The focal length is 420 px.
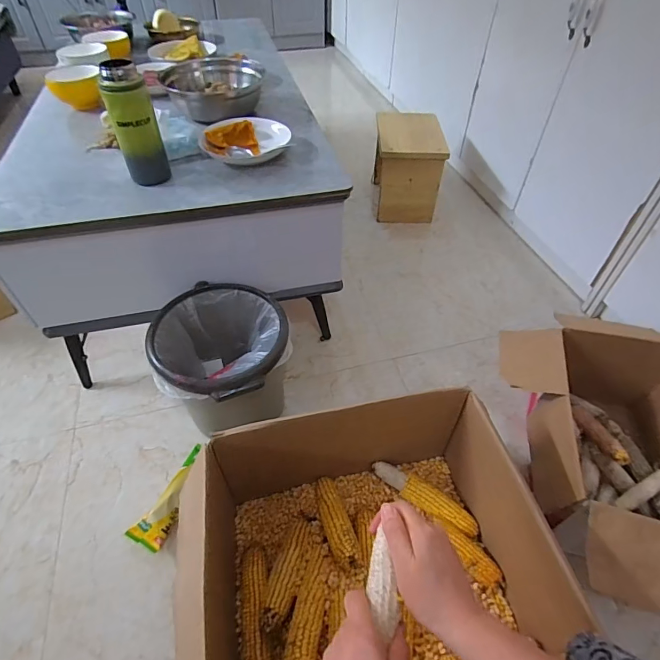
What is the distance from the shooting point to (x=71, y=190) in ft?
2.678

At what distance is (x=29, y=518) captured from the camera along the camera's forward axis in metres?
0.862

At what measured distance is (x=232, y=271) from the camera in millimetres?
1076

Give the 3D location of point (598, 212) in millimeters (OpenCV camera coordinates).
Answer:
(733, -320, 1149)

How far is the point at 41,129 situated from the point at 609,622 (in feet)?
5.185

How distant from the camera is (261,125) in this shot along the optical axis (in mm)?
945

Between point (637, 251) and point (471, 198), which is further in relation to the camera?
point (471, 198)

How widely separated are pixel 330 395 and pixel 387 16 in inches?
77.42

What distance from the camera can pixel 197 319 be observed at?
0.900m

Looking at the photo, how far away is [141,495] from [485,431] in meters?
0.695

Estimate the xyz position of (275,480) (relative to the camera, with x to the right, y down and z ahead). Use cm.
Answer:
(-12.4, 34.0, 95.2)

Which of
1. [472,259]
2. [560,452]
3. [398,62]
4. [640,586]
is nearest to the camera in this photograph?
[640,586]

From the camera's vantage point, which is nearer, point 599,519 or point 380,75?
point 599,519

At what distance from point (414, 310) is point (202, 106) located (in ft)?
2.470

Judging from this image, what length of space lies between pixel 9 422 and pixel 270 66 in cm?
121.6

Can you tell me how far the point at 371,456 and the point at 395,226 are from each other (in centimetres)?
93.5

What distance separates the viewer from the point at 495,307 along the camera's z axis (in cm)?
117.0

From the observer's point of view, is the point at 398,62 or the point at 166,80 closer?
the point at 166,80

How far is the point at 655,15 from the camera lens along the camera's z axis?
89.9 centimetres

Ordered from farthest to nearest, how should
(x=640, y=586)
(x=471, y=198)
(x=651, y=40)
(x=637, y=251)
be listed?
(x=471, y=198)
(x=637, y=251)
(x=651, y=40)
(x=640, y=586)

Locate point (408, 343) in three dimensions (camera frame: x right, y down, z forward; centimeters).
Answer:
(21.5, 3.6, 114.5)

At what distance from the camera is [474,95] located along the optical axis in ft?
5.041

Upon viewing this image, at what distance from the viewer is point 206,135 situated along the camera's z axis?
88.7cm
